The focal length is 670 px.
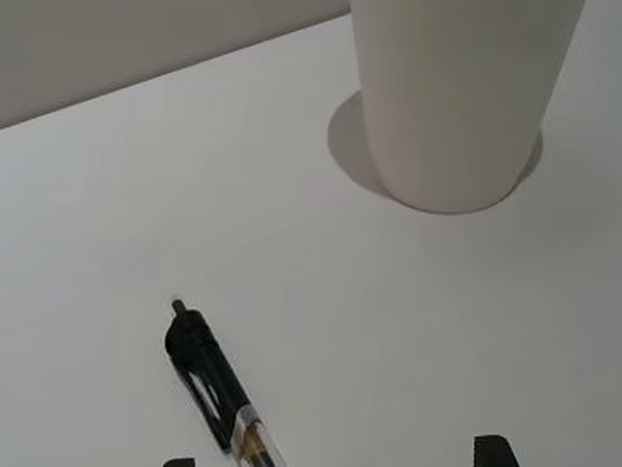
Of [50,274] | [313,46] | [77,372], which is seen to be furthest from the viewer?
[313,46]

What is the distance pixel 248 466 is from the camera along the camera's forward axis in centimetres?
18.6

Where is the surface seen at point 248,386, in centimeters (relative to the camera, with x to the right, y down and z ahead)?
(-2.0, 4.8, 21.1)

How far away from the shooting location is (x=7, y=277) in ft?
0.795

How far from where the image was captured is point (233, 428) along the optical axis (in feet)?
0.630

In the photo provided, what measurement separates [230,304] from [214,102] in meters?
0.119

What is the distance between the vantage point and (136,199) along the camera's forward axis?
0.886ft

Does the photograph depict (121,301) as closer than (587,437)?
No

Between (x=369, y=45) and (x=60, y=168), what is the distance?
0.145 metres

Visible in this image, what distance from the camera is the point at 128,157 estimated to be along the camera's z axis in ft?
0.948

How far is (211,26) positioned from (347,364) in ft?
0.660

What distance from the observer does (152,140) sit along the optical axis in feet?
0.971

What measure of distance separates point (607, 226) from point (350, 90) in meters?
0.132

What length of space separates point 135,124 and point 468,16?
16.8 cm

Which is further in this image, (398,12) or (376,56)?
(376,56)

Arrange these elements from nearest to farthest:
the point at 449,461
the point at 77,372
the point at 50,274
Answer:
the point at 449,461, the point at 77,372, the point at 50,274

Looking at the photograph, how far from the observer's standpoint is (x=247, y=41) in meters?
0.354

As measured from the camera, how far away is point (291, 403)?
20.6cm

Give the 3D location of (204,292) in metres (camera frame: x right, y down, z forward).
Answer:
(-0.038, 0.021, 0.237)

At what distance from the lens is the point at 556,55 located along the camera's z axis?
21.5 cm

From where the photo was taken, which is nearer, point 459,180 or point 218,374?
point 218,374

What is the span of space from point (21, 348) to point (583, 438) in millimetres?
180

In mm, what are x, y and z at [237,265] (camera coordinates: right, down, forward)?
(-27, 12, 245)
